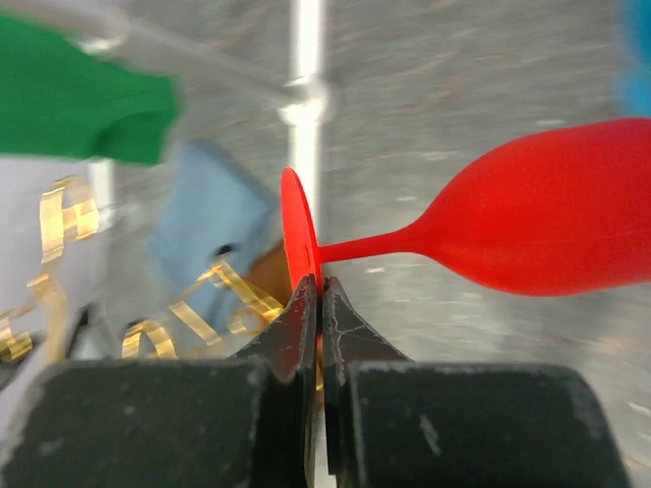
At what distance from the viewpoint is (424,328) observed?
43.3 cm

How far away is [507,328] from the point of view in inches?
15.19

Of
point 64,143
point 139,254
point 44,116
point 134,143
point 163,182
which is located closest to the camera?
point 44,116

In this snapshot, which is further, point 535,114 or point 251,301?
point 251,301

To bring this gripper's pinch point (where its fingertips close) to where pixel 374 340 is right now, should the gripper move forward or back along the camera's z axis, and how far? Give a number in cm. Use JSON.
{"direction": "back", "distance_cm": 6.1}

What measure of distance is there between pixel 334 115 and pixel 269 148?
0.109m

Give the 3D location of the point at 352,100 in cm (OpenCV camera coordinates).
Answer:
(3.2, -17.0, 46.3)

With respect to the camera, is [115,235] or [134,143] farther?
[115,235]

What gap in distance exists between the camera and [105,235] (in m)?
0.796

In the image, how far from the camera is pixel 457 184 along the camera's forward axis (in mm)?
156

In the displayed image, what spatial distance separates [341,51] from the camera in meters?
0.467

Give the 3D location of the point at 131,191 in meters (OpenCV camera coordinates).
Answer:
(-0.359, -0.100, 0.731)

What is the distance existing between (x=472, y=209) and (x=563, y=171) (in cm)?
3.4

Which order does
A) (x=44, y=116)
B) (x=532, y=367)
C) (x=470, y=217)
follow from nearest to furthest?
(x=532, y=367), (x=470, y=217), (x=44, y=116)

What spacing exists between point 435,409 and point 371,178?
0.436 m

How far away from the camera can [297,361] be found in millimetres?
75

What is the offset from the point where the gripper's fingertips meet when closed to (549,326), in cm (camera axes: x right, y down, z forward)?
(21.0, 5.9, 21.6)

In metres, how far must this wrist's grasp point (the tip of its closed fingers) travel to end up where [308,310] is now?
0.042

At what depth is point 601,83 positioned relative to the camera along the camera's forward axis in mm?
331

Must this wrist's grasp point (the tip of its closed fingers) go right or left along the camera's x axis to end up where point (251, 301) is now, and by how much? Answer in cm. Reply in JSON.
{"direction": "left", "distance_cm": 9.1}

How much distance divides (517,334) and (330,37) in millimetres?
392

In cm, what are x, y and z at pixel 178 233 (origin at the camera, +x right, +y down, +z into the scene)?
(-23.5, -1.9, 63.4)

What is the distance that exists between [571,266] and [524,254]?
18 millimetres

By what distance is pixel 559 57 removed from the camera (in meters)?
0.346

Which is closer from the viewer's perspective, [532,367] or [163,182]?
[532,367]

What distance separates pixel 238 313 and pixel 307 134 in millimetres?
277

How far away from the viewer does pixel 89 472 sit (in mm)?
29
